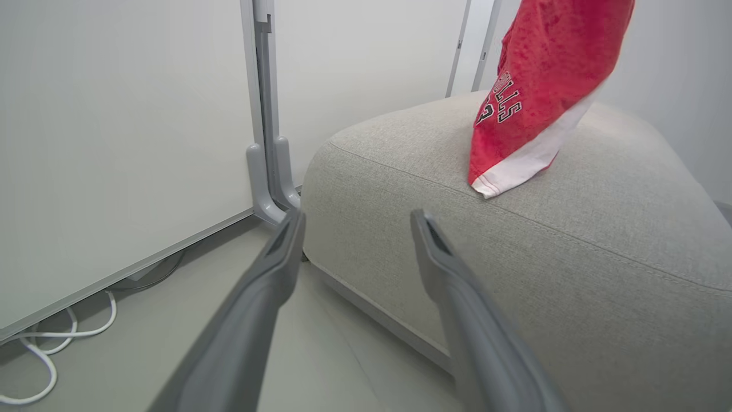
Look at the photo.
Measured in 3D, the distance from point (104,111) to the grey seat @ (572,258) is 24.5 inches.
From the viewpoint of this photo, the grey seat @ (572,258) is 10.0 inches away.
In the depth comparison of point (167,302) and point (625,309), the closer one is point (625,309).
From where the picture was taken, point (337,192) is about 15.9 inches away.
